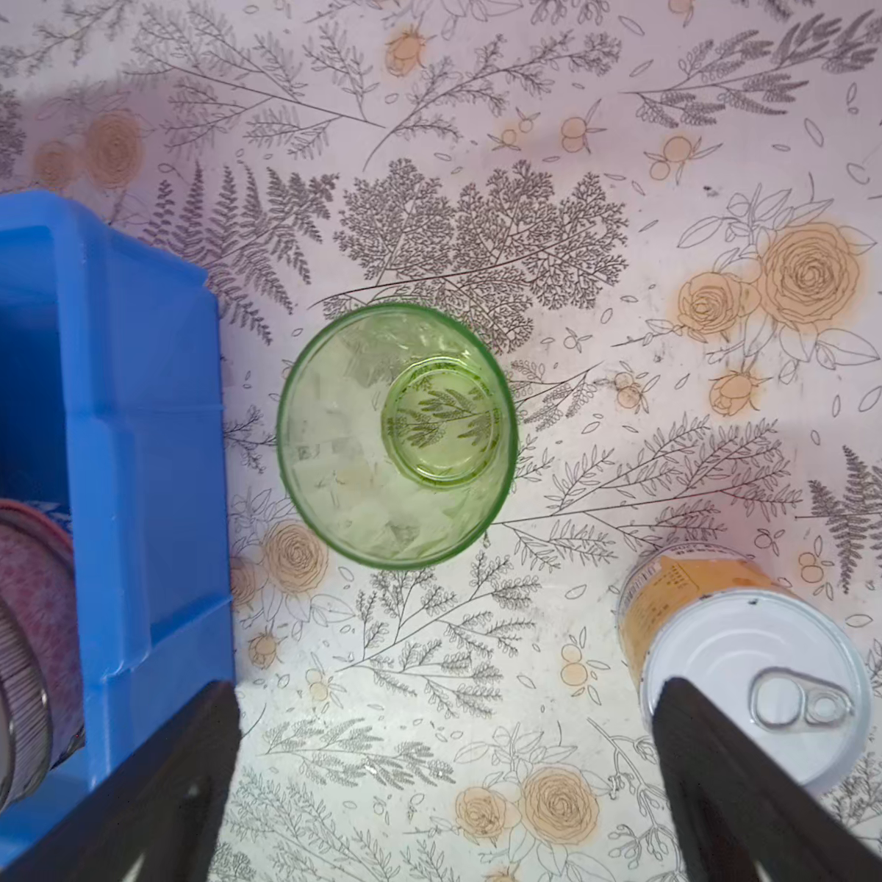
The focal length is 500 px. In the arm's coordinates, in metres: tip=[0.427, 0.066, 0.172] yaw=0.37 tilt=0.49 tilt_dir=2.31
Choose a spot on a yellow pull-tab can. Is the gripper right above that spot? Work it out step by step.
Yellow pull-tab can: at (750, 671)
Where the gripper would land: (503, 531)
Gap right in the image ≈ 0.092 m
Gap up in the image ≈ -0.031 m
Image right, in the arm's axes = (cos(yaw), sin(yaw)) = (cos(0.37), sin(0.37)) = (0.932, 0.362)
Image up, in the arm's axes = (-sin(yaw), cos(yaw)) = (-0.362, 0.932)
Move = gap right · image right + gap up · image up = 0.092 · (0.932, 0.362) + (-0.031) · (-0.362, 0.932) = (0.097, 0.004) m
New position = tip + move = (0.427, 0.066) + (0.097, 0.004) = (0.524, 0.070) m
Length of the move = √(0.097² + 0.004²) = 0.097 m
Lined up (within 0.02 m)? 0.097 ≥ 0.02, so no
